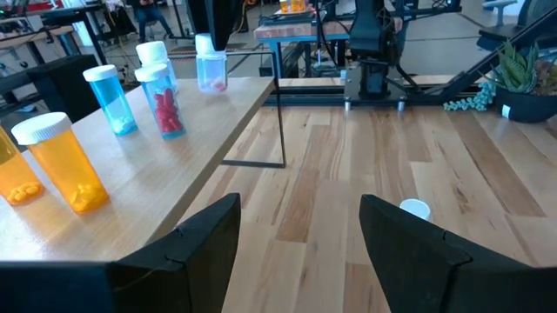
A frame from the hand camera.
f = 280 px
Suppose the yellow bottle near [43, 133] were placed in the blue bottle near [101, 75]'s spot. Would it appear larger in the camera image than it does now? no
With +z pointing forward from the camera, does the blue bottle near [101, 75] have the lesser z coordinate compared with the yellow bottle near [43, 133]? no
